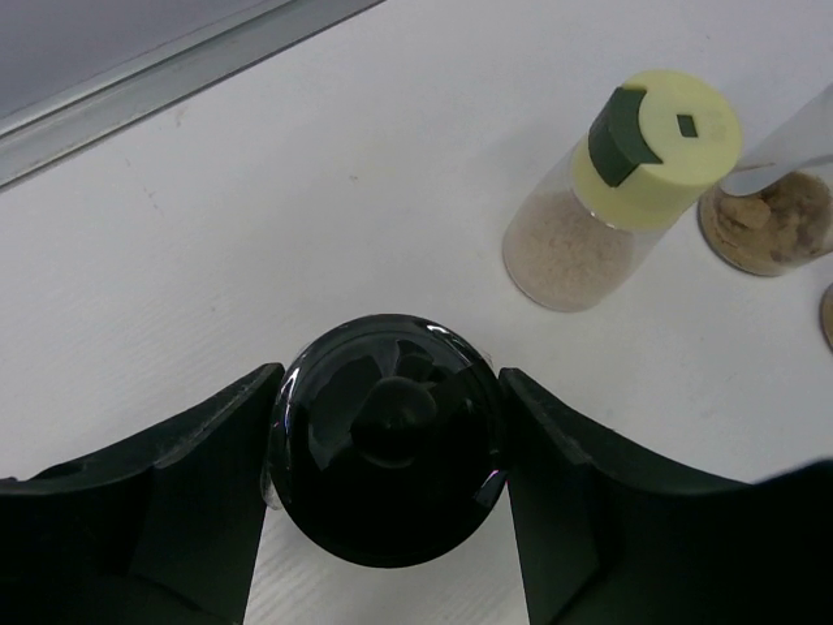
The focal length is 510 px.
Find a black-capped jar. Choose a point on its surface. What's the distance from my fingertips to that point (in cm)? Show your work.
Where the fingertips would meet: at (392, 379), depth ≈ 14.9 cm
Black-capped jar: at (387, 482), depth ≈ 11.6 cm
Forward = object depth - fingertip depth = 11.6 - 14.9 = -3.3 cm
Right of the fingertips ≈ 0.0 cm
Down from the fingertips ≈ 2.0 cm
Distance = √(forward² + right² + down²) = √((-3.3)² + 0.0² + 2.0²) = 3.9 cm
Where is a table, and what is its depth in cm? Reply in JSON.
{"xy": [260, 195], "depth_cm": 25.8}
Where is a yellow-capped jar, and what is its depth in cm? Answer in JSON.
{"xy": [625, 182], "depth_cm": 16.7}
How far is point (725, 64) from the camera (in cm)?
31.6
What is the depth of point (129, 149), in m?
0.258
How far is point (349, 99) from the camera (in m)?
0.280
